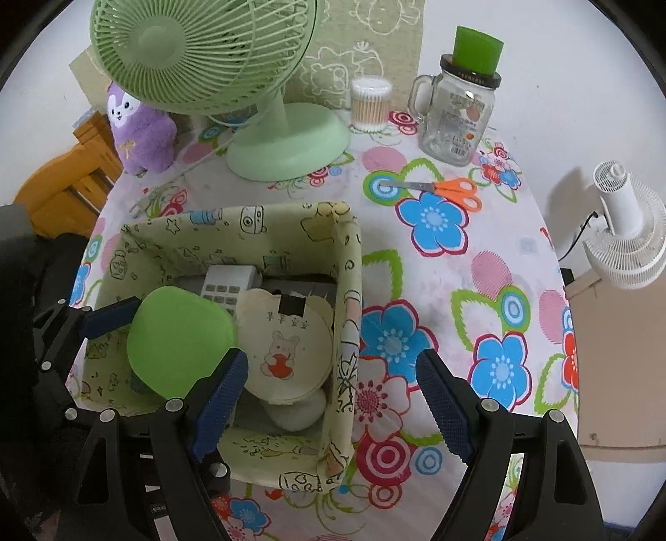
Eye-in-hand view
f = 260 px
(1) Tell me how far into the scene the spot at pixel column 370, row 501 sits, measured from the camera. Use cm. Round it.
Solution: About 16cm from the camera.
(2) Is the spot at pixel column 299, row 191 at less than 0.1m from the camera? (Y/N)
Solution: N
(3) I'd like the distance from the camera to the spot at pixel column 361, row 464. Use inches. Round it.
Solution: The camera is 7in from the spot at pixel column 361, row 464.
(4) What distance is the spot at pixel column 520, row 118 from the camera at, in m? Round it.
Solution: Roughly 0.30m from the viewpoint.
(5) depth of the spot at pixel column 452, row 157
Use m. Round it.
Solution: Its depth is about 0.27m.
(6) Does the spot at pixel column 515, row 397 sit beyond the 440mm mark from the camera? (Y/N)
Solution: N
